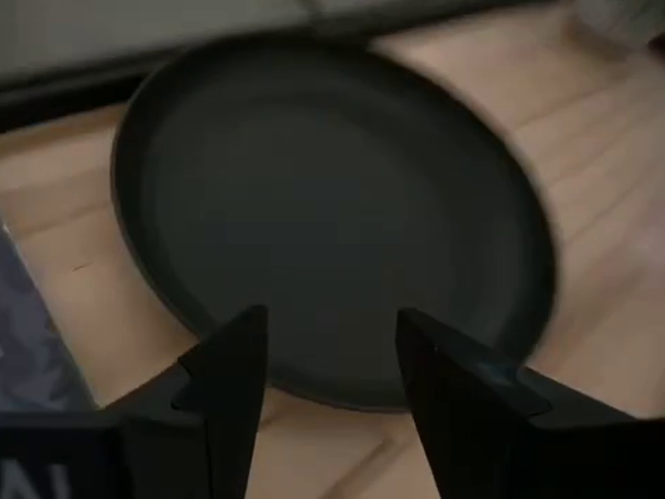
Operator: How much larger is the depth of the spot at x=660, y=165 than that of the spot at x=269, y=168, in inches?
Robot: 6.3
Operator: Which is nearer in depth, the spot at x=600, y=243 or the spot at x=561, y=89?
Robot: spot at x=600, y=243
Operator: how far away is the spot at x=356, y=106 from the camera in this shot
Measure in inches.
Robot: 12.6
Operator: Distance between the spot at x=269, y=168 and the spot at x=660, y=165 please
Measure in inches.
Robot: 14.6
Operator: What's the camera's distance to the spot at x=317, y=125, in inches?
Robot: 11.8
